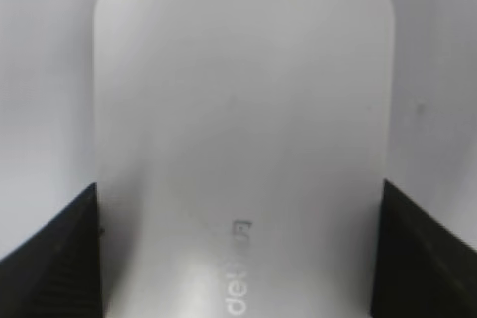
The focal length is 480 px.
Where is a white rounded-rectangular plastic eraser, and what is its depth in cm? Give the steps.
Pixel: (242, 60)
Edges: (98, 157), (384, 157)
Span in the image = 384 − 98 = 286 px
Physical span ≈ 5.9 cm
Depth = focal length × physical span ÷ span in the image = 480 × 5.9 ÷ 286 = 9.9 cm
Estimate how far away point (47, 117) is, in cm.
14.1
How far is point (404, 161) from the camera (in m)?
0.15
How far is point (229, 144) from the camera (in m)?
0.10
